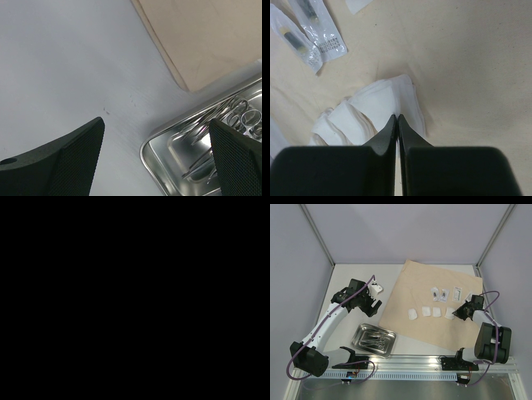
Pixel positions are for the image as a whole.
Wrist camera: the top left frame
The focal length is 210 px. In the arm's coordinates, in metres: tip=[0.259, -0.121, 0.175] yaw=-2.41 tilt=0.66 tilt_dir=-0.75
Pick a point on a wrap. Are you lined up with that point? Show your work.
Wrap: pixel (224, 13)
Going straight down, the gripper lands at: (164, 86)
Error right in the image ≈ 0.079 m
Error up in the image ≈ 0.102 m
Image right, in the arm's axes = (cos(yaw), sin(yaw)) = (cos(-2.41), sin(-2.41)) = (-0.744, -0.668)
Image up, in the arm's axes = (-sin(yaw), cos(yaw)) = (0.668, -0.744)
Move = error right × image right + error up × image up = 0.079 × (-0.744, -0.668) + 0.102 × (0.668, -0.744) = (0.009, -0.129) m
New position = tip + move = (0.259, -0.121) + (0.009, -0.129) = (0.268, -0.250) m
Length of the move = √(0.009² + (-0.129)²) = 0.129 m
Lined up (within 0.02 m)? 0.129 ≥ 0.02, so no
